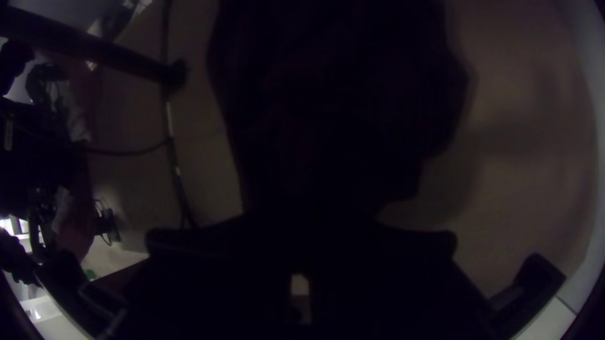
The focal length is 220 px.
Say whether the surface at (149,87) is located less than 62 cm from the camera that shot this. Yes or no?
yes
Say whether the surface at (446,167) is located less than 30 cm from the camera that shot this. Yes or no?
yes
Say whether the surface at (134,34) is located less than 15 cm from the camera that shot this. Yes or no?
no
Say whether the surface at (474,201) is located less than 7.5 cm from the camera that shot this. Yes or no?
no
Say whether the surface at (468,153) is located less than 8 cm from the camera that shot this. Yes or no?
no
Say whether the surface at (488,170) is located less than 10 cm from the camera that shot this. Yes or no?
no
